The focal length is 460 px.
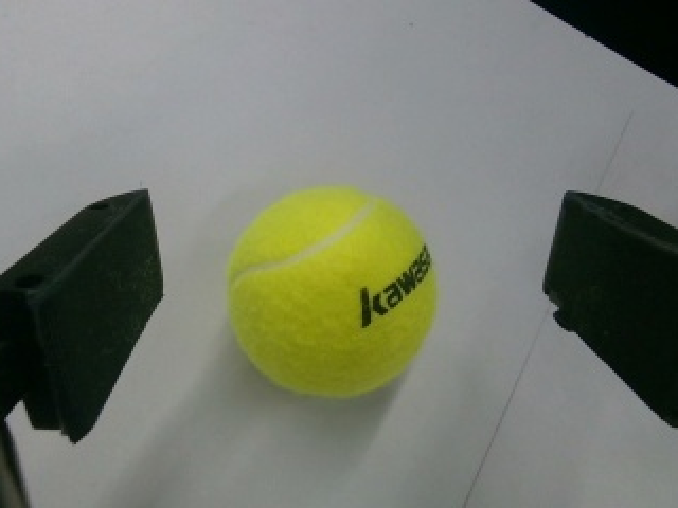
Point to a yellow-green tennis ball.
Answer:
[331, 291]

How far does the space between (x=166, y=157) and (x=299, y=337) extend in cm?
12.1

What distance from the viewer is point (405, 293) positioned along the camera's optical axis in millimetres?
124

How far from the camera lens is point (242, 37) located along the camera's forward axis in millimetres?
252

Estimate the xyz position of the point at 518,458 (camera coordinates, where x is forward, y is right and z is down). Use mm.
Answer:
(173, 67, 77)

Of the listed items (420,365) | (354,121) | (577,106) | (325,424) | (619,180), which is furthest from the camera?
(577,106)

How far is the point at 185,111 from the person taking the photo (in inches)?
8.45

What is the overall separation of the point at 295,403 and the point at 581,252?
108 millimetres

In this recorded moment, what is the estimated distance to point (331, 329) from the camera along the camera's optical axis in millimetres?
118

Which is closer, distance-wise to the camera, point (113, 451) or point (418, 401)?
point (113, 451)

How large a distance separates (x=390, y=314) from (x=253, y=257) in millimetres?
41

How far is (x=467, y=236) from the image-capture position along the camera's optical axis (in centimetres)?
22.2

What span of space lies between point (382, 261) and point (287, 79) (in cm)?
15.9

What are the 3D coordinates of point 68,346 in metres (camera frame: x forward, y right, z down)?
(0.066, -0.040, 0.014)

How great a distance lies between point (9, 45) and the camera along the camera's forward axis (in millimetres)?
206

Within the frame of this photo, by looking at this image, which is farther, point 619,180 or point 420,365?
point 619,180

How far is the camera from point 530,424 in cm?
18.1

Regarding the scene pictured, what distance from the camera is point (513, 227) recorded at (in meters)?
0.233
